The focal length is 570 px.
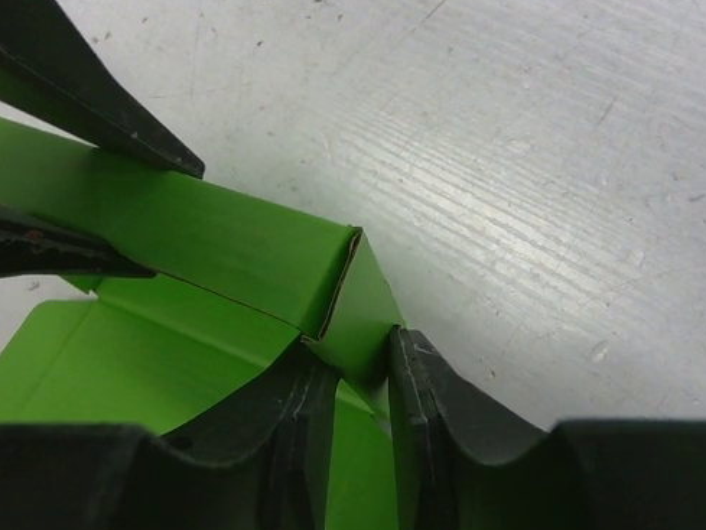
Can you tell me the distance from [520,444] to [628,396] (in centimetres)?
10.0

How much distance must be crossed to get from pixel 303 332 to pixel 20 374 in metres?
0.161

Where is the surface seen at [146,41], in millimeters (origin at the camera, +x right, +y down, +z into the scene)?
(-86, -93, 234)

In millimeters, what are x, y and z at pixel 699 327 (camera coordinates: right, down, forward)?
(94, 17, 152)

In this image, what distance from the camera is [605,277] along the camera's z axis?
6.37 inches

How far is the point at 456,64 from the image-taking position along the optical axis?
0.186m

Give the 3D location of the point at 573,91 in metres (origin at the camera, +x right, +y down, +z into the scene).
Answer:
(0.068, -0.053, 0.172)

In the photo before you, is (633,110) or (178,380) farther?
(178,380)

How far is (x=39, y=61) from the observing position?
9.2cm

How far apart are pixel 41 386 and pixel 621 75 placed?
224 millimetres

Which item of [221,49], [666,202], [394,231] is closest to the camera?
[666,202]

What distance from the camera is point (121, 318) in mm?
208

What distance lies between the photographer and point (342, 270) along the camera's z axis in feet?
0.367

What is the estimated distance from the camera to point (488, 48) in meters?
0.183

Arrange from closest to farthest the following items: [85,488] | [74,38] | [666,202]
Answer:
[85,488], [74,38], [666,202]

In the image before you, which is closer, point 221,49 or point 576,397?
point 576,397

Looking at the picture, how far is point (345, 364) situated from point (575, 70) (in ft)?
0.394

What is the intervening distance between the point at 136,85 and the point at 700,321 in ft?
0.719

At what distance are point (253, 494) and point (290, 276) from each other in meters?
0.053

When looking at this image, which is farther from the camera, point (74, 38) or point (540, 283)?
point (540, 283)

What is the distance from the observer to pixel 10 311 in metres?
0.238

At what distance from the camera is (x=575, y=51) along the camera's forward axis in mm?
173

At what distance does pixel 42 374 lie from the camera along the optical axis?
211 millimetres
